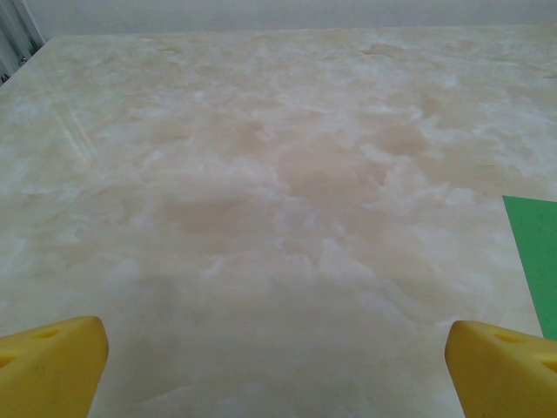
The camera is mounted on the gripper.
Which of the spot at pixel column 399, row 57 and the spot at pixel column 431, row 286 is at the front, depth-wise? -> the spot at pixel column 431, row 286
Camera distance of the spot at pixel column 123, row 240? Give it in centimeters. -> 19.7 cm
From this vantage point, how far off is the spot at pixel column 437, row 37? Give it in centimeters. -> 35.5 cm
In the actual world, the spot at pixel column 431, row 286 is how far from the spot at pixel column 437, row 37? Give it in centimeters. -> 30.1 cm
